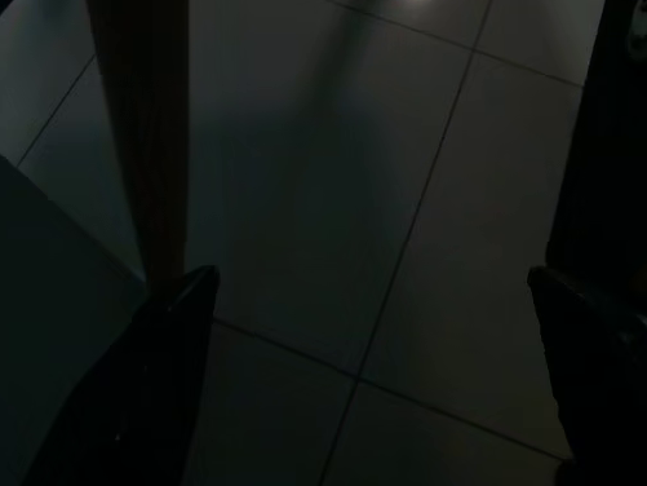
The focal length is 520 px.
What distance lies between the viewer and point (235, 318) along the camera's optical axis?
69.7cm

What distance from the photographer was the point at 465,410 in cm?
67.0

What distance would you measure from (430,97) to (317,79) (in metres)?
0.187

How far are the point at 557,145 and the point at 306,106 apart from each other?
40.5cm

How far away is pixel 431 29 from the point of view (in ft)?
2.812

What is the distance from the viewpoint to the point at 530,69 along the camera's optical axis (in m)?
0.843

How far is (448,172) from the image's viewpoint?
2.594ft

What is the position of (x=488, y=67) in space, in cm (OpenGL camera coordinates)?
(27.6, 29.2, -84.2)

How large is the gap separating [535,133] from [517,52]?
6.01 inches

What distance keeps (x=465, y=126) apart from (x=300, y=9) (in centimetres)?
33.9

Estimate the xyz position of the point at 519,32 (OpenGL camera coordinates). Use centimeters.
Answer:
(33.7, 36.0, -86.0)

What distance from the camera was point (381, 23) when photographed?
856 mm

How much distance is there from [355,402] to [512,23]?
2.220ft

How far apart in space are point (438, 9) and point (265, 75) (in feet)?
1.060

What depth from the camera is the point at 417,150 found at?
800mm

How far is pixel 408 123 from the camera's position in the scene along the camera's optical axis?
0.812m

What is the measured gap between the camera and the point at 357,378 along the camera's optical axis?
2.234 feet

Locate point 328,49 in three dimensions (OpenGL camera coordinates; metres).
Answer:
(0.009, 0.319, -0.841)
